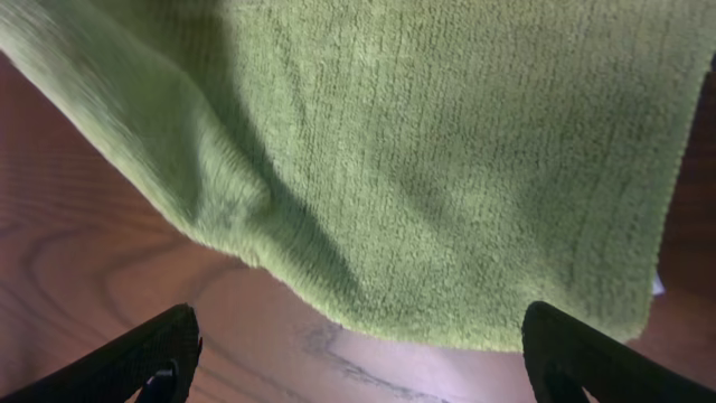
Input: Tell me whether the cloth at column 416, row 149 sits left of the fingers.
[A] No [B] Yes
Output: A
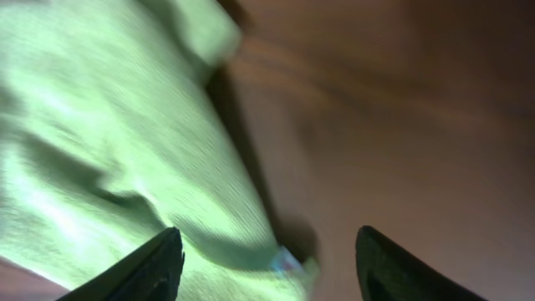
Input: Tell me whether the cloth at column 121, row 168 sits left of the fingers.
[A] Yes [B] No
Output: A
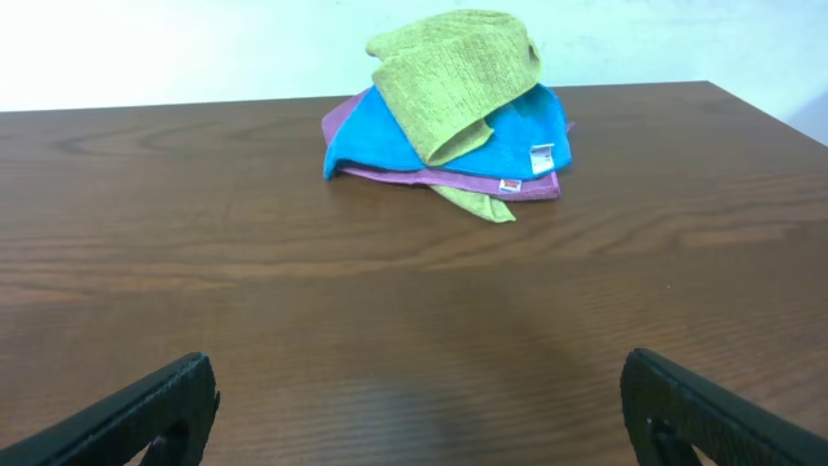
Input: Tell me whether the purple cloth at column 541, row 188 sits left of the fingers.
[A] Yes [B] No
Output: B
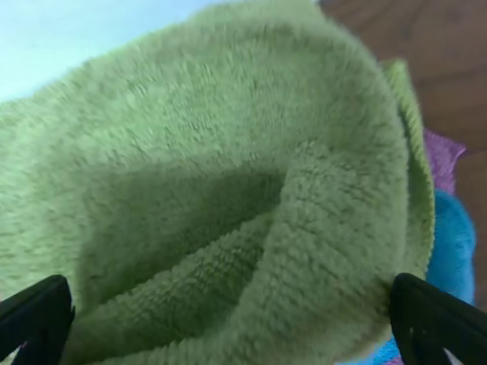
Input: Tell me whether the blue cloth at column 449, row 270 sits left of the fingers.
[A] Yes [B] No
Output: B
